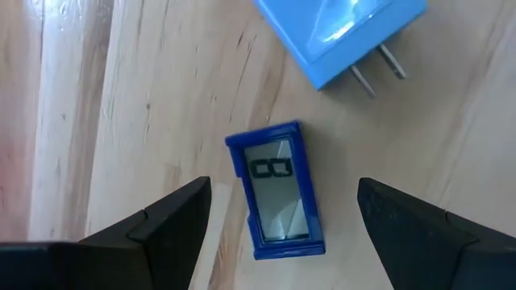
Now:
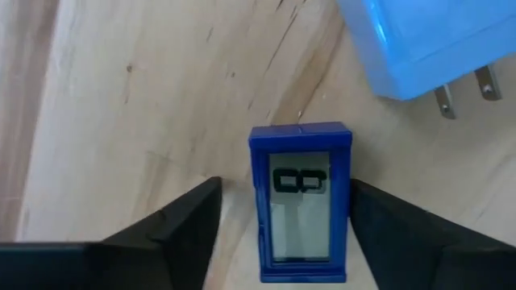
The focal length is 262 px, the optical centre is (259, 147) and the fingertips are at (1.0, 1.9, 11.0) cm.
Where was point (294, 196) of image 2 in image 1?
[270, 181]
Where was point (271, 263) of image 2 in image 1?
[261, 242]
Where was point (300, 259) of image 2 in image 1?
[286, 237]
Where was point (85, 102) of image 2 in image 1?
[123, 134]
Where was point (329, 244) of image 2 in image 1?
[306, 221]
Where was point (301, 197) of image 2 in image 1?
[275, 181]
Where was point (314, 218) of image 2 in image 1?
[290, 198]
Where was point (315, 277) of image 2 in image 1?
[299, 251]
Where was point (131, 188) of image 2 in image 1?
[157, 193]
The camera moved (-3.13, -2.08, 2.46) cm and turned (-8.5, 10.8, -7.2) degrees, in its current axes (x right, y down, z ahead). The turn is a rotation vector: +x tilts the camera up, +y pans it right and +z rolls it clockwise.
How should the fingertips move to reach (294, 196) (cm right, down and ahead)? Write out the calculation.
Same point in image 1: (270, 181)
Lens distortion: small
With the camera's turn undone = (270, 181) rotated by (8.5, -10.8, 7.2) degrees = (219, 140)
Shift in x = 219 - 294 = -75 px
Pixels from centre = 219 - 259 = -40 px
Depth = (focal length * move right - pixels from centre * move ahead) / shift = (262 * (-3.13) - (-40) * 2.46) / (-75) = (-820.06 - (-98.4)) / (-75) = -721.66 / (-75) = 9.6 cm
Right of the camera = (x - centre x) * depth / focal length = (294 - 259) * 9.6 / 262 = 1.3 cm
Down from the camera = (y - centre y) * depth / focal length = (196 - 147) * 9.6 / 262 = 1.8 cm
From the fingertips = (right, down, depth) - fingertips = (1.3, 1.8, 9.6) - (1.0, 1.9, 11.0) = (0.3, -0.1, -1.4) cm
Between the fingers? yes
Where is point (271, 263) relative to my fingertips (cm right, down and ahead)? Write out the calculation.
Same point in image 1: (261, 242)
Lens distortion: small
With the camera's turn undone = (261, 242) rotated by (8.5, -10.8, 7.2) degrees = (203, 198)
Shift in x = 203 - 271 = -68 px
Pixels from centre = 203 - 259 = -56 px
Depth = (focal length * move right - pixels from centre * move ahead) / shift = (262 * (-3.13) - (-56) * 2.46) / (-68) = (-820.06 - (-137.76)) / (-68) = -682.3 / (-68) = 10.0 cm
Right of the camera = (x - centre x) * depth / focal length = (271 - 259) * 10.0 / 262 = 0.5 cm
Down from the camera = (y - centre y) * depth / focal length = (263 - 147) * 10.0 / 262 = 4.4 cm
From the fingertips = (right, down, depth) - fingertips = (0.5, 4.4, 10.0) - (1.0, 1.9, 11.0) = (-0.5, 2.5, -1.0) cm
Between the fingers? no
